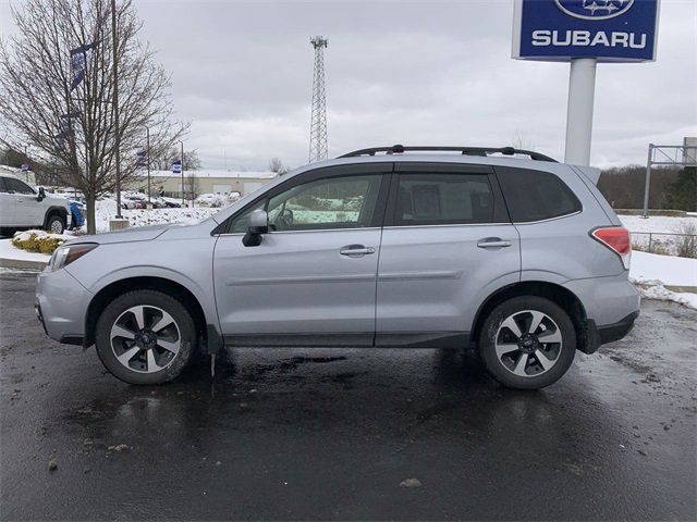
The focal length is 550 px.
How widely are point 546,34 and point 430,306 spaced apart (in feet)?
25.9

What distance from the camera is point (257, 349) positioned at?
18.4ft

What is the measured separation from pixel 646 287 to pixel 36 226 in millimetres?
15654

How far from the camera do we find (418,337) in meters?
4.35

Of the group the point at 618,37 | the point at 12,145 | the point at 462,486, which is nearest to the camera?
the point at 462,486

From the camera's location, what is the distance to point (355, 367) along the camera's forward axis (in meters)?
5.11

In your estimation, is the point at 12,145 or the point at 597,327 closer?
the point at 597,327

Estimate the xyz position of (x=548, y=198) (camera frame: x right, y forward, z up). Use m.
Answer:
(1.61, 4.45, 0.51)

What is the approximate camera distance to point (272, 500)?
2.87 meters

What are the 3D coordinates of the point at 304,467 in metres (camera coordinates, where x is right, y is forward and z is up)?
(-0.26, 3.23, -1.21)

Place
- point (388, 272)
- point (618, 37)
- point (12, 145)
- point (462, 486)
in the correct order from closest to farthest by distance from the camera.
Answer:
point (462, 486)
point (388, 272)
point (618, 37)
point (12, 145)

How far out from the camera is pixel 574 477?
3.16m

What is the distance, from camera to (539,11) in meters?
10.0

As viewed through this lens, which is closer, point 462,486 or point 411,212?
point 462,486

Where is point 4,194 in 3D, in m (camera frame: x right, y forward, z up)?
(-9.35, 15.02, 1.82)

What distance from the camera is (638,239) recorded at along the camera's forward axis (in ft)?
73.8

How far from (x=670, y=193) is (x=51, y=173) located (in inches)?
2712

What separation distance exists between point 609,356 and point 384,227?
297 cm

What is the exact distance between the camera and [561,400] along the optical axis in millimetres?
4344

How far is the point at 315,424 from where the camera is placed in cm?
382

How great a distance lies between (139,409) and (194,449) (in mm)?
815

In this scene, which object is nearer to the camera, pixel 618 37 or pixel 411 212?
pixel 411 212

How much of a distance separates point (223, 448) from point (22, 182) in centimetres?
1520
